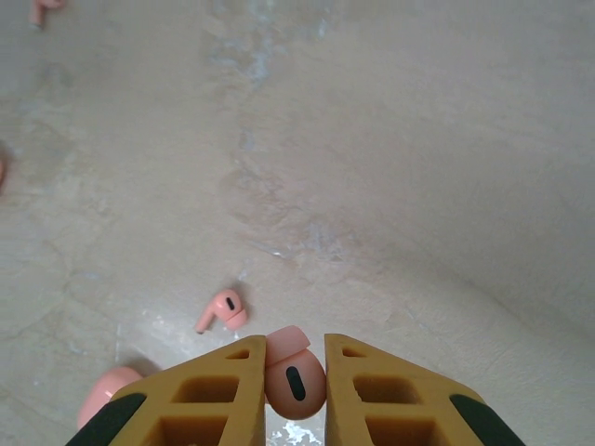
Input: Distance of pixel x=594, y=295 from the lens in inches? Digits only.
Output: 6.6
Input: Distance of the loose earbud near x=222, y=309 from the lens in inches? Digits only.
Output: 7.7
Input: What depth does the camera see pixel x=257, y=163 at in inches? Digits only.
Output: 8.4
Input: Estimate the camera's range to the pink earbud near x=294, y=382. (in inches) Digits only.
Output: 3.3
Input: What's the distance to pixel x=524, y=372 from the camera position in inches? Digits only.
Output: 6.7
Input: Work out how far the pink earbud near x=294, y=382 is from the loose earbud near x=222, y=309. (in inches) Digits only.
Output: 4.7
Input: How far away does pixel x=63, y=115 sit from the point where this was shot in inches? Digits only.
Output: 9.8
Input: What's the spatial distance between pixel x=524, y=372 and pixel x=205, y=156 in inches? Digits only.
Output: 8.0
